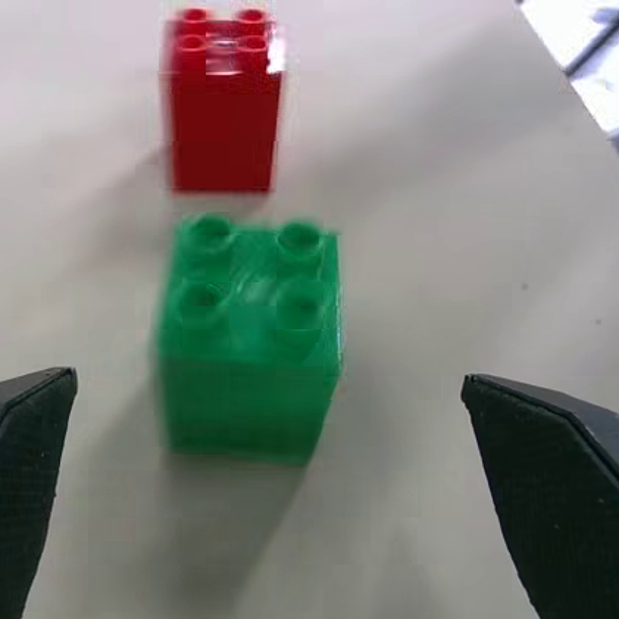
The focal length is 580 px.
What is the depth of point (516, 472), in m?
0.086
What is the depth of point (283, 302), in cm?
11.1
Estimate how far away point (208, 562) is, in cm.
12.0
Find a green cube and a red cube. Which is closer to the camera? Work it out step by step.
Green cube: at (252, 355), depth: about 11.0 cm
Red cube: at (222, 103), depth: about 17.7 cm
Compare the depths: 11.0 < 17.7
Closer to the camera: green cube
